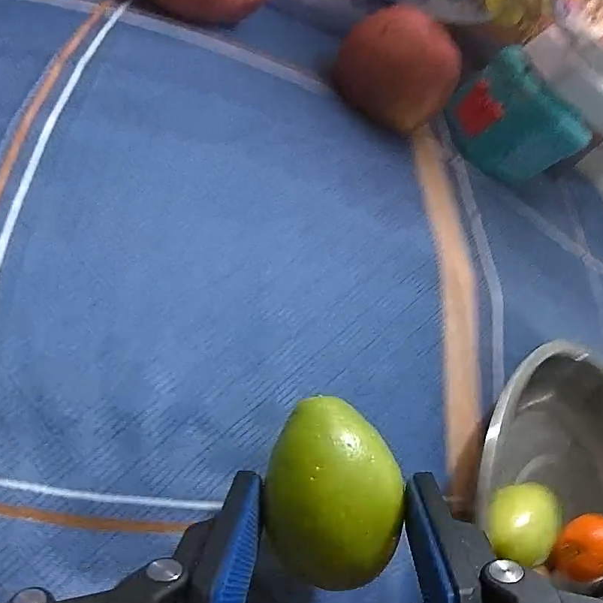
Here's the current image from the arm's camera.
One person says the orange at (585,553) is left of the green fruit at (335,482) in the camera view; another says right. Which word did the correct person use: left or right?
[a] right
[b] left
a
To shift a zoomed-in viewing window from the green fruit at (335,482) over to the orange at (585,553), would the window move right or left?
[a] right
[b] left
a
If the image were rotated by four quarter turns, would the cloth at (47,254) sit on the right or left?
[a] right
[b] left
b
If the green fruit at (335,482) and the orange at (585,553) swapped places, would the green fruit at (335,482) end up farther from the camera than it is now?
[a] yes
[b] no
a
